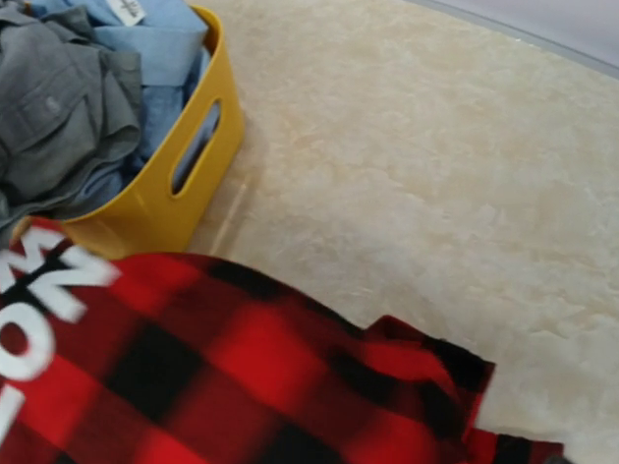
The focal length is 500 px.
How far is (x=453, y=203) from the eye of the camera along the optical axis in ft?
1.261

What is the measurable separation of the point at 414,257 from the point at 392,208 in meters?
0.045

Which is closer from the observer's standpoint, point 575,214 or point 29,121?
point 29,121

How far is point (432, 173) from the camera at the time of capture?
15.76 inches

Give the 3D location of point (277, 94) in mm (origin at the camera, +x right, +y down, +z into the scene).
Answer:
(-30, -131, 470)

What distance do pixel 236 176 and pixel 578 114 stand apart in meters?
0.307

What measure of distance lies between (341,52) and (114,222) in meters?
0.296

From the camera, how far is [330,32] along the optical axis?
50.4 cm

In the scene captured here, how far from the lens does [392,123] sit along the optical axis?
431 mm

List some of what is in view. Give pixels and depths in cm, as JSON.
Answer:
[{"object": "tub", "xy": [160, 202], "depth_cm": 33.0}]

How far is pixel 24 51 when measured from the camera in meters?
0.294

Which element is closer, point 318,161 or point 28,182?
point 28,182

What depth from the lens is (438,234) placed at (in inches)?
14.70

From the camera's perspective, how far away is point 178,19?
0.363 m

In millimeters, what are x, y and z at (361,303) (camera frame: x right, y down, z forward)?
(37, 51, 357)

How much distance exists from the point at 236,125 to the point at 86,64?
0.419 ft

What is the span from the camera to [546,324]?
0.327 m

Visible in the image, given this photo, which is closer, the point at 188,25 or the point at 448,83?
the point at 188,25
